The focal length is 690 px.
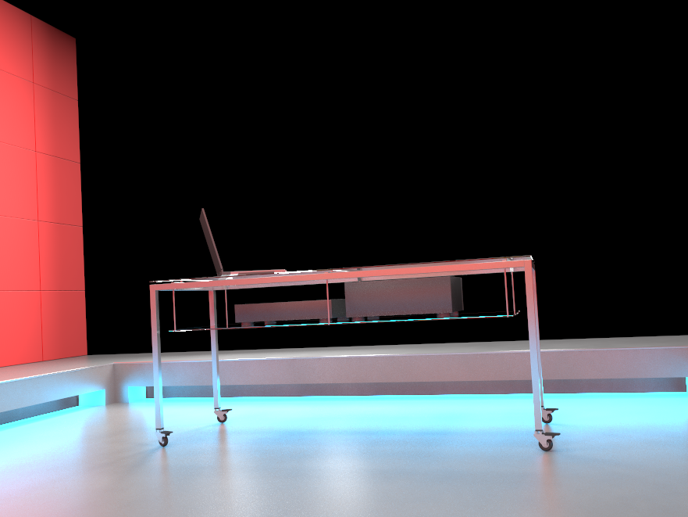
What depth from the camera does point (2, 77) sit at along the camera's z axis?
4.70m

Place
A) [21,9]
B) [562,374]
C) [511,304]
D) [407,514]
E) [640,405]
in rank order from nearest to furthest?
[407,514], [640,405], [562,374], [511,304], [21,9]

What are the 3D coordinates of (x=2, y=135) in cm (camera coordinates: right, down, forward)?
(-231, -83, 467)

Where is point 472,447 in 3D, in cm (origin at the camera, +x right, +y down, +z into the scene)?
(47, 70, 254)

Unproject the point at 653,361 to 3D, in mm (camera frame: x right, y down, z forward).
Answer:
(1542, 515, 3464)

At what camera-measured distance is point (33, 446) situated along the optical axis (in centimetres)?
302

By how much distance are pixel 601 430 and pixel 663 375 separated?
3.01ft

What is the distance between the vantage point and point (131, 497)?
6.87ft

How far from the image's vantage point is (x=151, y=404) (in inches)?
164

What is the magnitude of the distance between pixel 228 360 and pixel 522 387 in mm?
1708

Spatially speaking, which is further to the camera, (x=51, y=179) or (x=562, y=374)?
(x=51, y=179)

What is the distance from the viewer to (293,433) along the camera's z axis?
3.00m

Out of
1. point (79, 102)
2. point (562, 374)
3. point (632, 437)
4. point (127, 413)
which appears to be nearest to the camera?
point (632, 437)

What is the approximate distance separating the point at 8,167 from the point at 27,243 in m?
0.53

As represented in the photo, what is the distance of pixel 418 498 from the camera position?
193 cm

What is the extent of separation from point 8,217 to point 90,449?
2.40 meters

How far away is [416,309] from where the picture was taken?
8.97 ft

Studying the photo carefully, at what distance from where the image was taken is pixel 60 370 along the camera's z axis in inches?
157

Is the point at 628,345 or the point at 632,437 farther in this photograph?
the point at 628,345

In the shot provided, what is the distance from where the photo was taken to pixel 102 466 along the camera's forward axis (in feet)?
8.35

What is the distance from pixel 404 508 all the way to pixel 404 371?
1.97 meters

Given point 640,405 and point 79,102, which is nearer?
point 640,405

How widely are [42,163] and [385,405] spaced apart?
313 cm
